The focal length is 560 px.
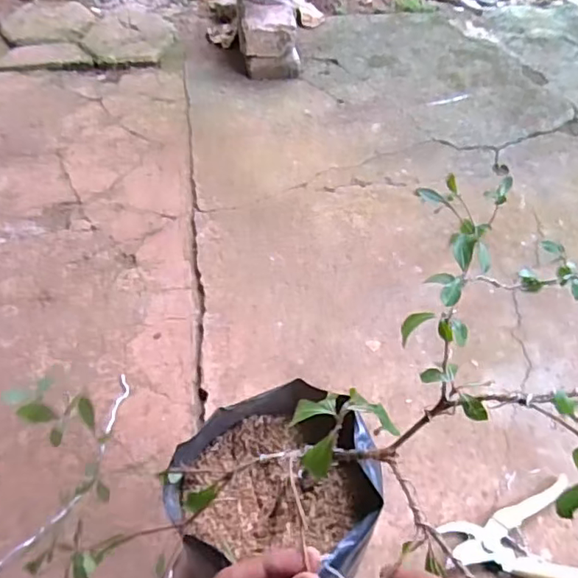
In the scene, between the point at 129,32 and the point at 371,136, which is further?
the point at 129,32

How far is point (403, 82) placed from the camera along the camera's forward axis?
1156 mm

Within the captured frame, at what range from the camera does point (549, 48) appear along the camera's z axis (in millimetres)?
1282

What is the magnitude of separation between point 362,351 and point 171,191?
0.413 m

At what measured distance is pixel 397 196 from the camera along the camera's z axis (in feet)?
2.963

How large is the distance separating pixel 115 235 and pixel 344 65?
2.214 feet

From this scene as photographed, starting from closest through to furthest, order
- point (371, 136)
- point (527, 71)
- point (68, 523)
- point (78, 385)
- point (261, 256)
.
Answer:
point (68, 523) < point (78, 385) < point (261, 256) < point (371, 136) < point (527, 71)

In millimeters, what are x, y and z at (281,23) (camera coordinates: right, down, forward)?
(-15, -528, 1109)

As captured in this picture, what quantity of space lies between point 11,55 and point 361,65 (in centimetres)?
74.6

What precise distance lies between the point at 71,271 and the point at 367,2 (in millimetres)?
1127

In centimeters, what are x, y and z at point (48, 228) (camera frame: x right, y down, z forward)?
(-36.1, -9.0, 83.6)

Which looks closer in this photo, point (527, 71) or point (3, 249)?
point (3, 249)

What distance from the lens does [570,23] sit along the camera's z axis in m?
1.382

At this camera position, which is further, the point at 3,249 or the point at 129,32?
the point at 129,32

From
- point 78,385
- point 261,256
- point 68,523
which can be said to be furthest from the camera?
point 261,256

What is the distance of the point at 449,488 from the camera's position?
0.589 metres

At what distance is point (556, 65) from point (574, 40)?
0.496 ft

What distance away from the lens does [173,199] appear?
88.1 cm

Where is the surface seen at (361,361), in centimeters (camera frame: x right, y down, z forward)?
(8.9, 8.9, 68.7)

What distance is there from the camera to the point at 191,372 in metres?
0.672

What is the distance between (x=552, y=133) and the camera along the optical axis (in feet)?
3.403

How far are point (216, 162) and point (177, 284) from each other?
0.278m

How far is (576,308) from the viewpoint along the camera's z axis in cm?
75.7
